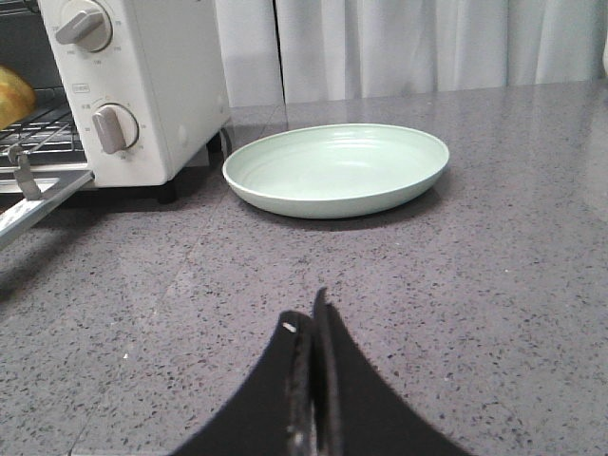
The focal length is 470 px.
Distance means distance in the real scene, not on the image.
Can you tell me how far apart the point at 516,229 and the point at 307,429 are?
286 millimetres

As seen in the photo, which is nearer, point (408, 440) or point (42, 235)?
point (408, 440)

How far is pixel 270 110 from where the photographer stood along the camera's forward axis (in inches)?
28.28

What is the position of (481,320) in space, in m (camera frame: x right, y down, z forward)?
(0.093, 0.054, 0.243)

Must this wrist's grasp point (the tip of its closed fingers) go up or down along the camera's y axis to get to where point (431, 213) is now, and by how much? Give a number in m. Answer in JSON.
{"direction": "up", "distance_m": 0.035}

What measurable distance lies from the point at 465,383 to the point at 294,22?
60.9 centimetres

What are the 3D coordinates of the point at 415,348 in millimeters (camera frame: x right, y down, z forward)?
(56, 64, 229)

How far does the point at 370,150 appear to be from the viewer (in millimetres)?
476

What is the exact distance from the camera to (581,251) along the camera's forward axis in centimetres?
29.2

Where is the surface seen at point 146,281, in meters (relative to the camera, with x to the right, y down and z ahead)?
(-0.101, 0.042, 0.308)

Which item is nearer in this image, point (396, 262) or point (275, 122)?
point (396, 262)

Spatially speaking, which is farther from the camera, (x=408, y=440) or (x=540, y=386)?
(x=540, y=386)

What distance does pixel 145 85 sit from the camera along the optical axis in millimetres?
353

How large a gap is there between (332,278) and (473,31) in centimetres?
54.1

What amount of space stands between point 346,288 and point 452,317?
0.206ft

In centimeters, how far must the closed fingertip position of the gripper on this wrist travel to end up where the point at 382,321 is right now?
14.1

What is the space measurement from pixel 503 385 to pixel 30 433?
20.7 cm

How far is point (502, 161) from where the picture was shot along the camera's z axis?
439 mm

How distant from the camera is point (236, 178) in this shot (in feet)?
1.36

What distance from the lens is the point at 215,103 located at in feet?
1.65

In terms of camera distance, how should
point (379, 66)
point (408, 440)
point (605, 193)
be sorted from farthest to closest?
1. point (379, 66)
2. point (605, 193)
3. point (408, 440)

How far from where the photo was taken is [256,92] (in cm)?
74.8

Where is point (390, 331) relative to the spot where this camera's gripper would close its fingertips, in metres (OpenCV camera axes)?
(0.043, 0.027, 0.126)

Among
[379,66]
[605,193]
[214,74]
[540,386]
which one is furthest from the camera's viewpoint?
[379,66]

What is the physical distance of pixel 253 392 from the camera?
0.08m

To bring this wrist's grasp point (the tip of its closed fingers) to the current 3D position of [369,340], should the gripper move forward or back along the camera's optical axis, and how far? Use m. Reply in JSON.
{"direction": "forward", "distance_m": 0.121}

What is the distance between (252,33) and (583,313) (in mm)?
609
